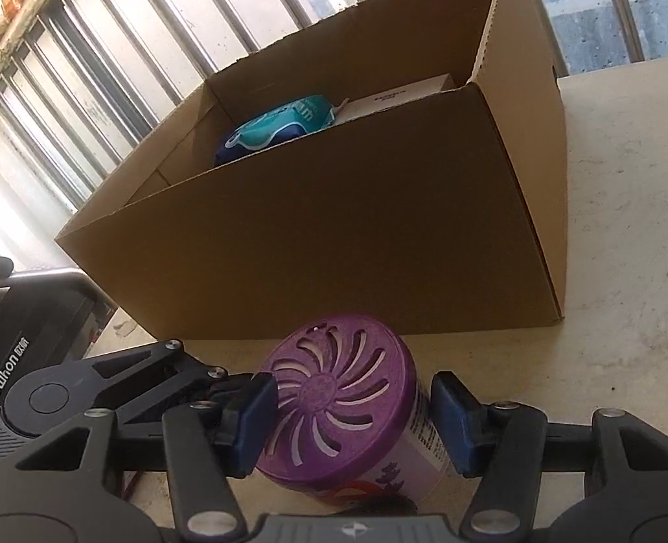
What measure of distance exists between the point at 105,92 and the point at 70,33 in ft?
0.567

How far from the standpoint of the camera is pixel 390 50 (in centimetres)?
30.8

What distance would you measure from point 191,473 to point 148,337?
29.6 centimetres

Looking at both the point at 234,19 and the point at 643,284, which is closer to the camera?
the point at 643,284

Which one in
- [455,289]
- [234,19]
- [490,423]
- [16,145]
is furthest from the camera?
[16,145]

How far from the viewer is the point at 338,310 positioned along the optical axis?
212 millimetres

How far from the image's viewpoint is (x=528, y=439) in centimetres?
7.7

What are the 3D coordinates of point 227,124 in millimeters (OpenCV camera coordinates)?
(-93, -126, 396)

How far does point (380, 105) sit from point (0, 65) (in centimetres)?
122.8

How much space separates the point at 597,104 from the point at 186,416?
282 mm

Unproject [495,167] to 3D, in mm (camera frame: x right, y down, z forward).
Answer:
(46, -30, 129)

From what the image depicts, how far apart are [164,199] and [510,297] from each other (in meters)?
0.144

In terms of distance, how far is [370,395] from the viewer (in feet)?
0.383

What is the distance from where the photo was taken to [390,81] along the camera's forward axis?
32.8 centimetres

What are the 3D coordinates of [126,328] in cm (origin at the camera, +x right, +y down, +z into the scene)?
(-17.2, 4.7, 37.0)

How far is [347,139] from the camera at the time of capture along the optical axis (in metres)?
0.139

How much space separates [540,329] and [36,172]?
1.618 meters

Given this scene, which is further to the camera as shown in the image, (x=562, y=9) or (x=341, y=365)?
(x=562, y=9)

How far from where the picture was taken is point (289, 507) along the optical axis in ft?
0.524

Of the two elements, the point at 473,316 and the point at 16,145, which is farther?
the point at 16,145

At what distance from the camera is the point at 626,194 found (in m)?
0.192

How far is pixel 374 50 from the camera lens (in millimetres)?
313

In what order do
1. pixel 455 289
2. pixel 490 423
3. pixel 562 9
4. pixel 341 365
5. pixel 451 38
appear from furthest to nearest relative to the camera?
pixel 562 9
pixel 451 38
pixel 455 289
pixel 341 365
pixel 490 423
